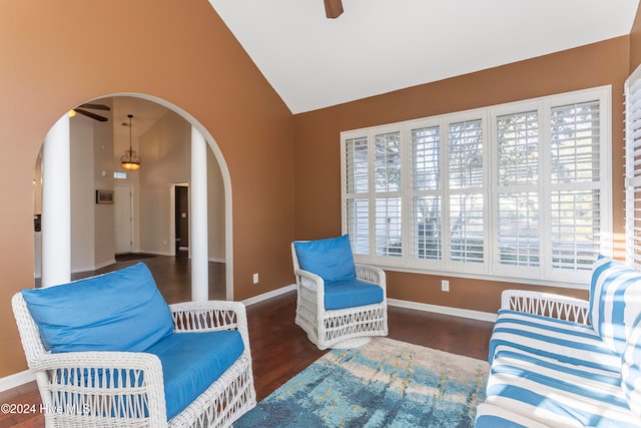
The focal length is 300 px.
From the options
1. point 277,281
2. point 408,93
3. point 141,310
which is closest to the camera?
point 141,310

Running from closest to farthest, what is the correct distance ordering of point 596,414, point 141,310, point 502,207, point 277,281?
point 596,414 < point 141,310 < point 502,207 < point 277,281

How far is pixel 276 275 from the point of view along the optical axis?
13.9 feet

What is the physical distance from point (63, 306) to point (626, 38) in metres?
4.34

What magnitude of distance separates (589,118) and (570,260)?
1254mm

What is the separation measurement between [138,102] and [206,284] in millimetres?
5186

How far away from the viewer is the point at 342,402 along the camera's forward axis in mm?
1833

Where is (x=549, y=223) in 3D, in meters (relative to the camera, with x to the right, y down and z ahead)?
(2.11, 0.08, 2.76)

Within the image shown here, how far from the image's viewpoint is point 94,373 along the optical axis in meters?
1.29

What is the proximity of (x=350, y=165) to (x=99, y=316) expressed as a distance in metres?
3.18

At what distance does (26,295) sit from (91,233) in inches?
225

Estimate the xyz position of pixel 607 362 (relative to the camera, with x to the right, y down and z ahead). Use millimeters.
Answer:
(1391, 719, 1451)

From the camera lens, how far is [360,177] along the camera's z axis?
3.93m

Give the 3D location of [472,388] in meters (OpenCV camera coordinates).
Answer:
(0.99, 1.13, 1.95)

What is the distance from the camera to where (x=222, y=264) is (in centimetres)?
698

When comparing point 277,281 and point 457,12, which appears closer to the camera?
point 457,12

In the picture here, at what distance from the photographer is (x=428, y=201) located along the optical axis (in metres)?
3.40

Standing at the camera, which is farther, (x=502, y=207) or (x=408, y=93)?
(x=408, y=93)

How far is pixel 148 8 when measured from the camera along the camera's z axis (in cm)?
280

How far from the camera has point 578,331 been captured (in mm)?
1785

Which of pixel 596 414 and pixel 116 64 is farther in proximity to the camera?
pixel 116 64

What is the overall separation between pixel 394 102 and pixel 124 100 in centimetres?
571

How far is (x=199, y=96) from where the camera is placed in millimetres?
3242
